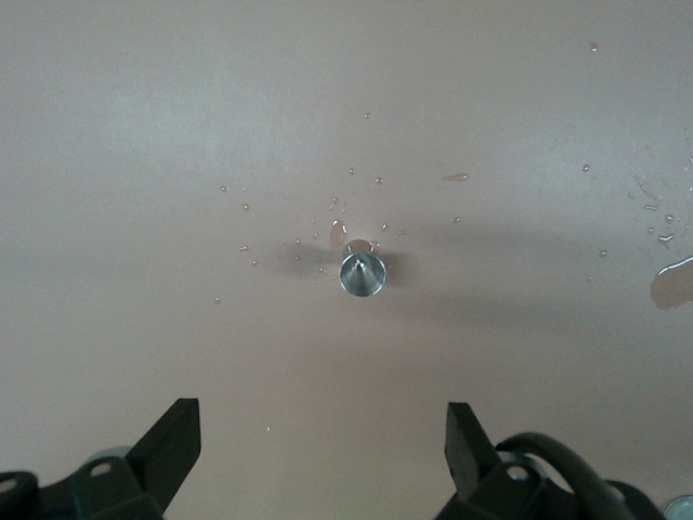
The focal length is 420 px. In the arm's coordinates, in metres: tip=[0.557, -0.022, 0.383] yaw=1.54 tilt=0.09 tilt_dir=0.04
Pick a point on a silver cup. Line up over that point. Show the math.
Silver cup: at (362, 273)
Spot straight below the gripper: (340, 260)
Offset right in the image: about 0.024 m
Offset up in the image: about 0.005 m, after correcting for the viewing angle (in raw pixels, the point is below the landing spot)
Image right, in the arm's axes = (cos(yaw), sin(yaw)) = (cos(1.54), sin(1.54)) = (0.031, 1.000)
Image up, in the arm's axes = (-sin(yaw), cos(yaw)) = (-1.000, 0.031)
Move = offset right * image right + offset up * image up = 0.024 * (0.031, 1.000) + 0.005 * (-1.000, 0.031) = (-0.004, 0.024) m
Target = tip + move = (0.557, -0.022) + (-0.004, 0.024) = (0.553, 0.002) m
Length of the move = sqrt((-0.004)^2 + 0.024^2) = 0.024 m
Lined up to begin with (within 0.02 m)? 0.024 >= 0.02, so no
